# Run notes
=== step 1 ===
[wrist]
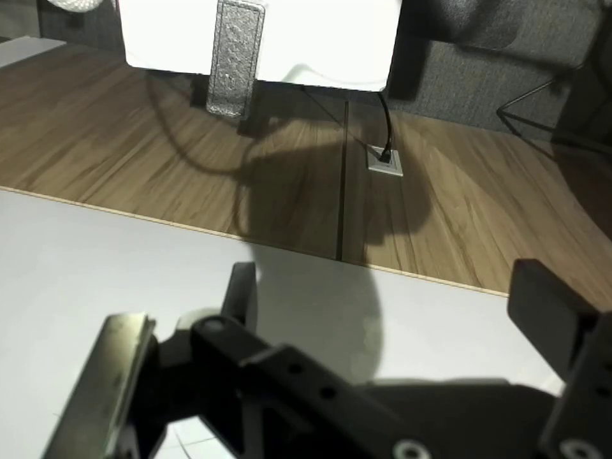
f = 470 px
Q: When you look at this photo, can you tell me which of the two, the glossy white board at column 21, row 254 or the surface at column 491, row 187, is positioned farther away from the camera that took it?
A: the surface at column 491, row 187
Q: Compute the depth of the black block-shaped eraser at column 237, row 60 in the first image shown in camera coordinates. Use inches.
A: about 20.6 in
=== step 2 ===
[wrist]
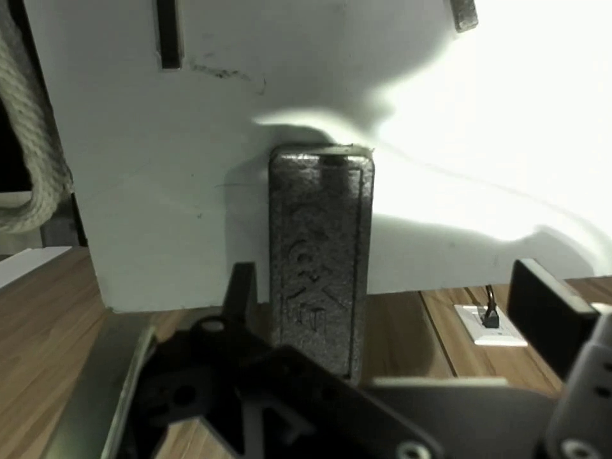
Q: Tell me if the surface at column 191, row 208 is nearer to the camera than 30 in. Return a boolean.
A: true
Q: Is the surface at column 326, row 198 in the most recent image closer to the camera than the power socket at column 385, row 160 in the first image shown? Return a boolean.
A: true
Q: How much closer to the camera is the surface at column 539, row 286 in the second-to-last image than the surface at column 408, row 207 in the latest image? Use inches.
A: 4.1 in
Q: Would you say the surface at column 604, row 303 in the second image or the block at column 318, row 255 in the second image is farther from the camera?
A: the surface at column 604, row 303 in the second image
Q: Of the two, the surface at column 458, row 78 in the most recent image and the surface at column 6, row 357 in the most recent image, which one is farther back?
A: the surface at column 6, row 357 in the most recent image
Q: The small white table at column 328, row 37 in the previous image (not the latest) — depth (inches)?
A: about 19.6 in
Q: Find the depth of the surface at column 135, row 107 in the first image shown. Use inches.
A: about 44.9 in
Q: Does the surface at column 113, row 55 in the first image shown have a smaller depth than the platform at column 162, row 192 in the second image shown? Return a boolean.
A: false
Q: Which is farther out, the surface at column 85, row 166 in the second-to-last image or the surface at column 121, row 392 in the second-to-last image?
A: the surface at column 85, row 166 in the second-to-last image
